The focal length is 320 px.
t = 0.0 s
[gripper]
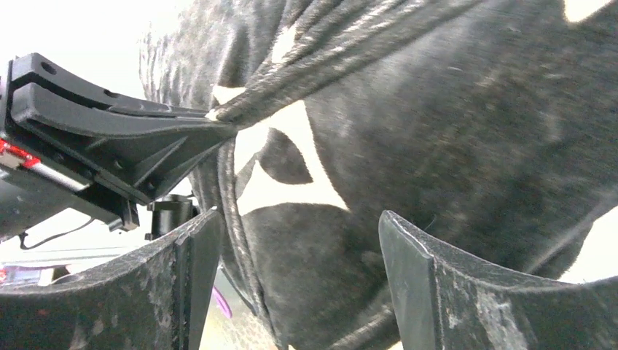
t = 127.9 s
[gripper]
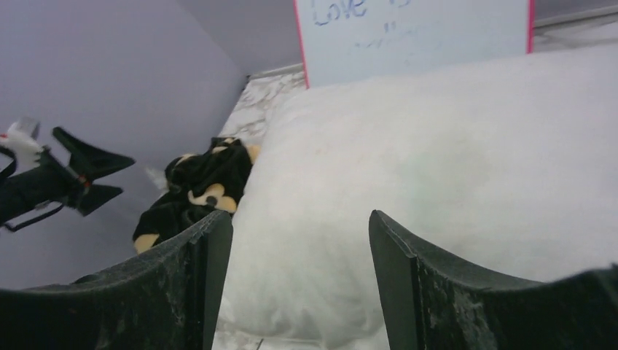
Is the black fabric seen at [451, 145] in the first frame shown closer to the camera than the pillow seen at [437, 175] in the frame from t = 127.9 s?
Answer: yes
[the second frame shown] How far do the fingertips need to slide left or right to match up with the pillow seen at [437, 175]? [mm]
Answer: 110 right
